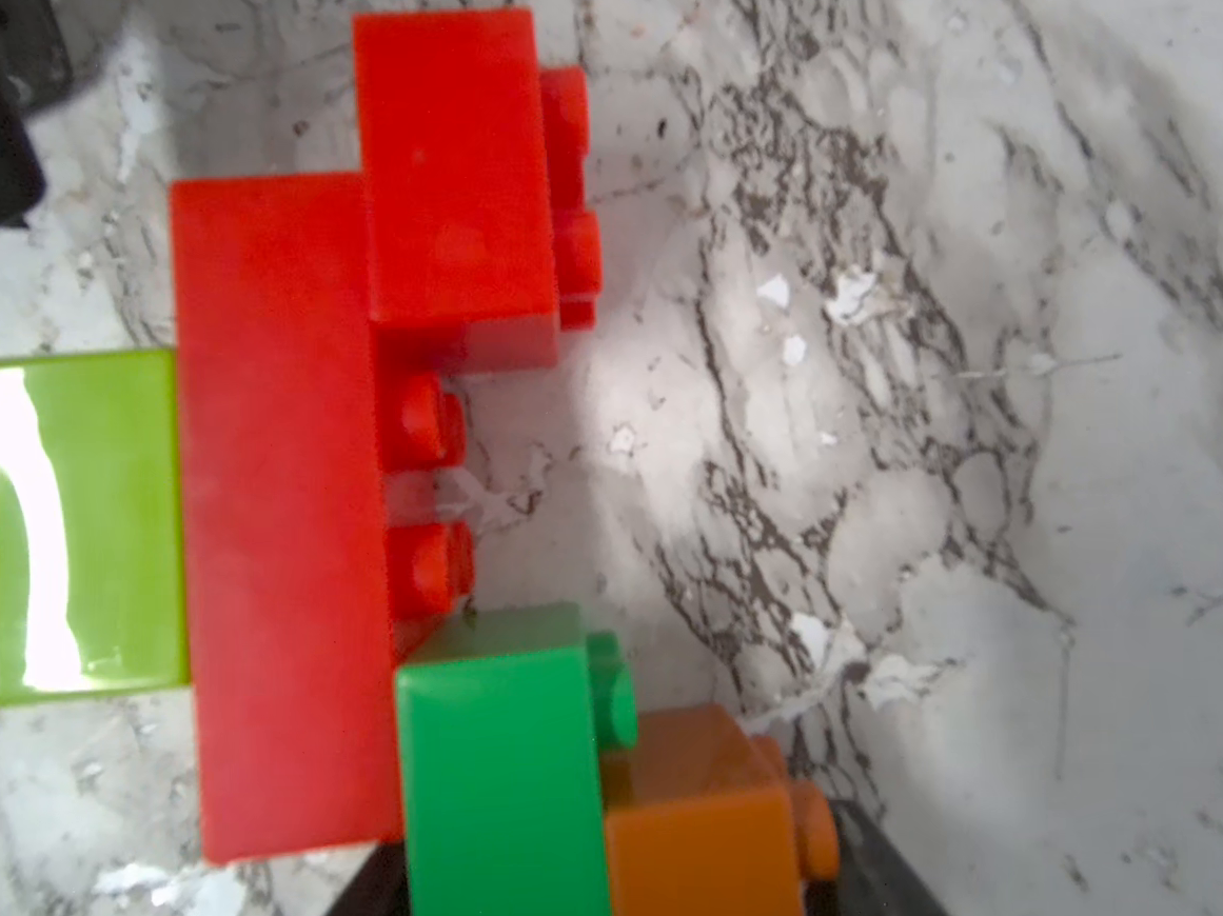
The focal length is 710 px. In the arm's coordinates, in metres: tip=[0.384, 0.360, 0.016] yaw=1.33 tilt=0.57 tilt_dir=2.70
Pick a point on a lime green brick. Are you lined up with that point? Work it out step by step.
Lime green brick: at (80, 521)
Spot straight below the gripper: (619, 851)
Error right in the picture: about -0.059 m
Error up in the picture: about 0.040 m
Picture right, in the arm's axes = (cos(yaw), sin(yaw)) = (cos(1.33), sin(1.33)) = (0.238, 0.971)
Picture up, in the arm's axes = (-sin(yaw), cos(yaw)) = (-0.971, 0.238)
Move = error right * picture right + error up * picture up = -0.059 * (0.238, 0.971) + 0.040 * (-0.971, 0.238) = (-0.053, -0.048) m
New position = tip + move = (0.384, 0.360) + (-0.053, -0.048) = (0.331, 0.312) m
Length of the move = sqrt((-0.053)^2 + (-0.048)^2) = 0.072 m
Lined up (within 0.02 m)? 0.072 >= 0.02, so no
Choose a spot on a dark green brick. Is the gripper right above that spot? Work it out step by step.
Dark green brick: at (508, 827)
Spot straight below the gripper: (619, 851)
Error right in the picture: about -0.014 m
Error up in the picture: about 0.013 m
Picture right, in the arm's axes = (cos(yaw), sin(yaw)) = (cos(1.33), sin(1.33)) = (0.238, 0.971)
Picture up, in the arm's axes = (-sin(yaw), cos(yaw)) = (-0.971, 0.238)
Move = error right * picture right + error up * picture up = -0.014 * (0.238, 0.971) + 0.013 * (-0.971, 0.238) = (-0.016, -0.011) m
New position = tip + move = (0.384, 0.360) + (-0.016, -0.011) = (0.368, 0.349) m
Length of the move = sqrt((-0.016)^2 + (-0.011)^2) = 0.019 m
Lined up (within 0.02 m)? 0.019 < 0.02, so yes
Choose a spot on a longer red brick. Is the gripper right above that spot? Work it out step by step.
Longer red brick: at (282, 521)
Spot straight below the gripper: (619, 851)
Error right in the picture: about -0.038 m
Error up in the picture: about 0.040 m
Picture right, in the arm's axes = (cos(yaw), sin(yaw)) = (cos(1.33), sin(1.33)) = (0.238, 0.971)
Picture up, in the arm's axes = (-sin(yaw), cos(yaw)) = (-0.971, 0.238)
Move = error right * picture right + error up * picture up = -0.038 * (0.238, 0.971) + 0.040 * (-0.971, 0.238) = (-0.048, -0.027) m
New position = tip + move = (0.384, 0.360) + (-0.048, -0.027) = (0.336, 0.333) m
Length of the move = sqrt((-0.048)^2 + (-0.027)^2) = 0.055 m
Lined up (within 0.02 m)? 0.055 >= 0.02, so no
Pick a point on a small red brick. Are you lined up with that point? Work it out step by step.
Small red brick: at (453, 170)
Spot straight below the gripper: (619, 851)
Error right in the picture: about -0.022 m
Error up in the picture: about 0.076 m
Picture right, in the arm's axes = (cos(yaw), sin(yaw)) = (cos(1.33), sin(1.33)) = (0.238, 0.971)
Picture up, in the arm's axes = (-sin(yaw), cos(yaw)) = (-0.971, 0.238)
Move = error right * picture right + error up * picture up = -0.022 * (0.238, 0.971) + 0.076 * (-0.971, 0.238) = (-0.079, -0.003) m
New position = tip + move = (0.384, 0.360) + (-0.079, -0.003) = (0.305, 0.357) m
Length of the move = sqrt((-0.079)^2 + (-0.003)^2) = 0.079 m
Lined up (within 0.02 m)? 0.079 >= 0.02, so no
